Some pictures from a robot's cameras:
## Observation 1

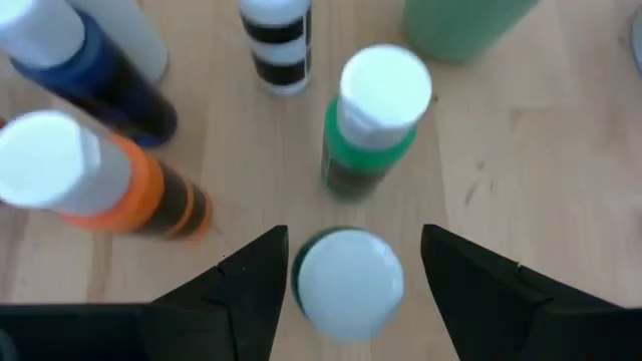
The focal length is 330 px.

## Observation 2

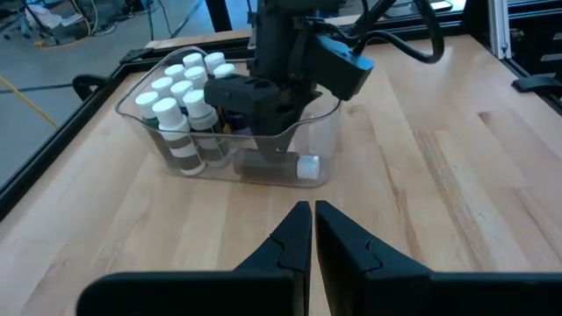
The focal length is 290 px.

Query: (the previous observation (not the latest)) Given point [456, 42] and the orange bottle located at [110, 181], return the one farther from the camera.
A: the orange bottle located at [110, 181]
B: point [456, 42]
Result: B
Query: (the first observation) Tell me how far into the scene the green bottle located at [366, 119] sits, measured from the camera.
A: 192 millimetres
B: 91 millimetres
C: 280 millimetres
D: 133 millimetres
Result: B
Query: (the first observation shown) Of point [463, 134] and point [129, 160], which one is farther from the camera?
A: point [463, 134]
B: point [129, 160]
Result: A
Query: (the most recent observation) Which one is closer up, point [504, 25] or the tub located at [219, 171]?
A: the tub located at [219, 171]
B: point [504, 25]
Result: A
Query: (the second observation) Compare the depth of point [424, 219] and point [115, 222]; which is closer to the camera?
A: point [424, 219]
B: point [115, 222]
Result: A
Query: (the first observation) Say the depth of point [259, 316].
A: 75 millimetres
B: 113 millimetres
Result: A
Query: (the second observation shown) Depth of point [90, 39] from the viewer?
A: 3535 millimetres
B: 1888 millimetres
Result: A
